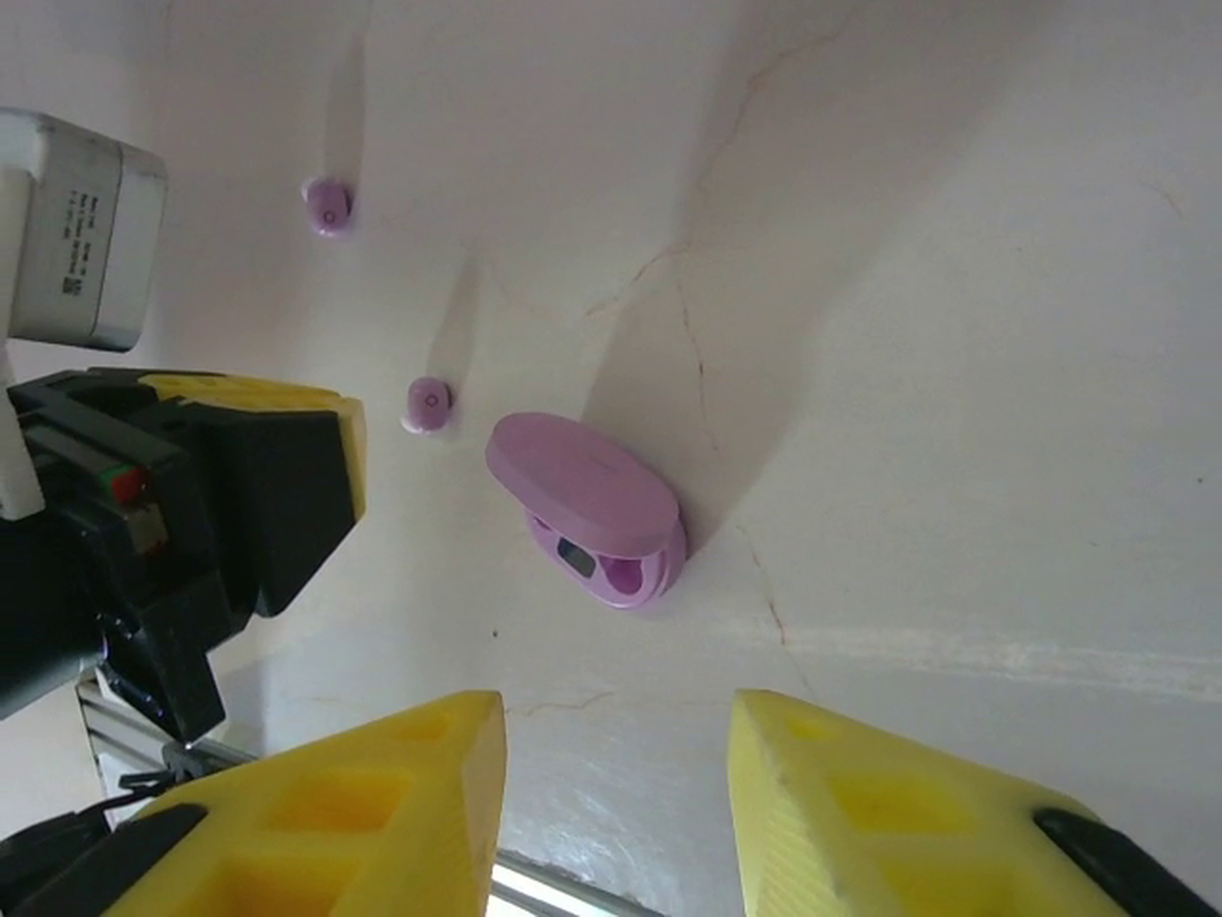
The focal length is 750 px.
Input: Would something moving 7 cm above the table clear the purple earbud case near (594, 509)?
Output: Yes.
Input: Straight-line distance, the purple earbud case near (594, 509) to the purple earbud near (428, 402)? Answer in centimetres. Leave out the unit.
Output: 11.8
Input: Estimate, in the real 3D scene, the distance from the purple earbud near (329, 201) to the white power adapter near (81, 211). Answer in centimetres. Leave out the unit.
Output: 16.1
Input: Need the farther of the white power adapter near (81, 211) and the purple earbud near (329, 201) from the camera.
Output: purple earbud
